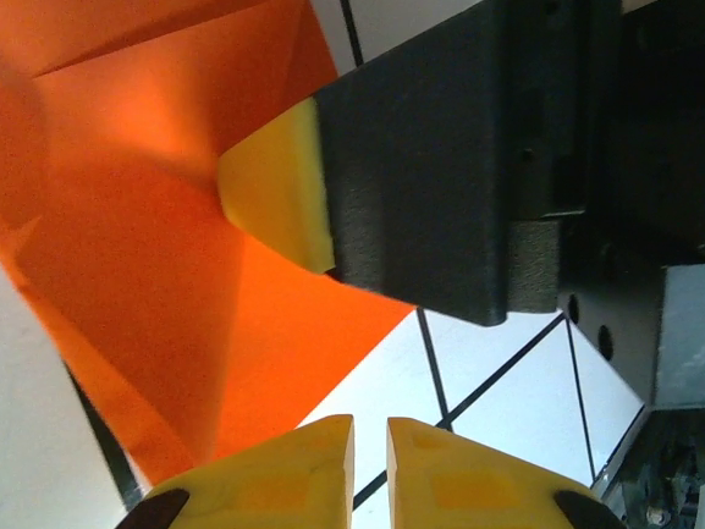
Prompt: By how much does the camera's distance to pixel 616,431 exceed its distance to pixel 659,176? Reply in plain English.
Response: The additional distance from the camera to pixel 616,431, beyond pixel 659,176, is 21.0 cm.

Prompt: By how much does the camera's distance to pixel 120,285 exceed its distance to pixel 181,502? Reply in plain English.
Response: The additional distance from the camera to pixel 120,285, beyond pixel 181,502, is 4.2 cm.

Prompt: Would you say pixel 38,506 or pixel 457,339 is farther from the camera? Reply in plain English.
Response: Of pixel 38,506 and pixel 457,339, the one farther from the camera is pixel 457,339.

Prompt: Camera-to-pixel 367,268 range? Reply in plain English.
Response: The range from the camera to pixel 367,268 is 9.4 cm.

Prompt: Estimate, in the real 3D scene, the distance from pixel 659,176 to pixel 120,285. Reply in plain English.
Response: Going straight from pixel 659,176 to pixel 120,285 covers 10.2 cm.

